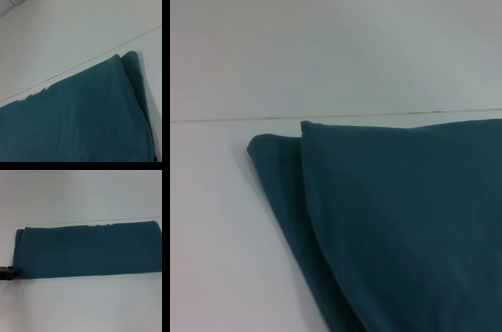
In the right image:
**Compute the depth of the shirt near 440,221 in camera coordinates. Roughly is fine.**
293 mm

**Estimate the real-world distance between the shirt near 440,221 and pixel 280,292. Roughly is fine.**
126 mm

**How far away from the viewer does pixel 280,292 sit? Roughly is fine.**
225 mm

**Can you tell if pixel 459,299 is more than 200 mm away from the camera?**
Yes

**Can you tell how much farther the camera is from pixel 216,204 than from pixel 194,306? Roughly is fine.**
52 mm

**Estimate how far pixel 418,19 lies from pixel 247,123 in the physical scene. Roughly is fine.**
405 mm

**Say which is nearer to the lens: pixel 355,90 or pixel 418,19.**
Pixel 355,90

